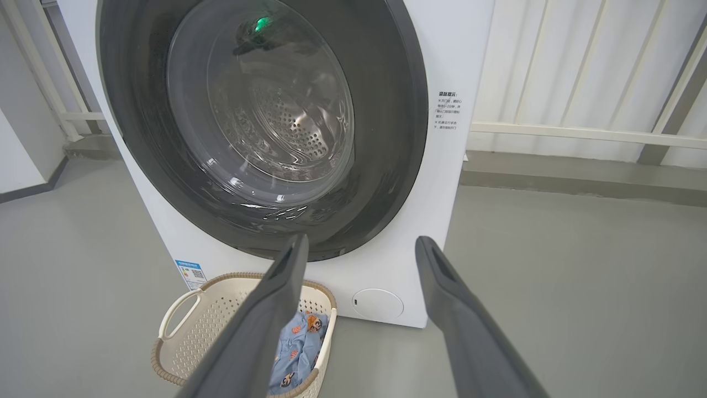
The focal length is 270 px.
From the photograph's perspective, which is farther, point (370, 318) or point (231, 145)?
point (370, 318)

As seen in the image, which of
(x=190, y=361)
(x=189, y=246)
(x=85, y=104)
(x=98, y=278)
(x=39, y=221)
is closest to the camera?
(x=190, y=361)

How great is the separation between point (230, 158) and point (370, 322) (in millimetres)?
456

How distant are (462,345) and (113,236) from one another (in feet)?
3.818

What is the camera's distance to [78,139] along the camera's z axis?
1.401 metres

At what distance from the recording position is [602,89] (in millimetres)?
1021

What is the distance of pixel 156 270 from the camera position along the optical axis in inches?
30.03

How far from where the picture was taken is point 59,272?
29.76 inches

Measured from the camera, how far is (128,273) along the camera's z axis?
0.750 metres

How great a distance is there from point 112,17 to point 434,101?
0.419 meters

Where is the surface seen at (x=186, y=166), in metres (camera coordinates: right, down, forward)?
(-0.275, -0.050, 0.458)

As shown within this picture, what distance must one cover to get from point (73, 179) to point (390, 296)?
157.9cm

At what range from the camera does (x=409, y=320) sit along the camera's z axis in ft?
1.877

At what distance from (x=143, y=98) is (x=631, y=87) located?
4.925 ft

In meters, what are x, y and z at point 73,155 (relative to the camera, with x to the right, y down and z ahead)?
(-1.451, -0.218, 1.388)

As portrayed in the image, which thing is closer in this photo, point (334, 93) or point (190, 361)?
point (334, 93)

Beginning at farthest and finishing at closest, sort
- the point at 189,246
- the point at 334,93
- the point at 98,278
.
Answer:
1. the point at 98,278
2. the point at 189,246
3. the point at 334,93

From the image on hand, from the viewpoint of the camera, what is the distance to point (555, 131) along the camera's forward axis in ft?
3.618

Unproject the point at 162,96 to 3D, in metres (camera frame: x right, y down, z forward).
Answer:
(-0.287, -0.153, 0.414)

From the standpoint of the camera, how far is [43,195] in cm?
113.2

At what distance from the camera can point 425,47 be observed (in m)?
0.315

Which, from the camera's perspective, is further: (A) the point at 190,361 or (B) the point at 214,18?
(A) the point at 190,361

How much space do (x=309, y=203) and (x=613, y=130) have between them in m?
1.320
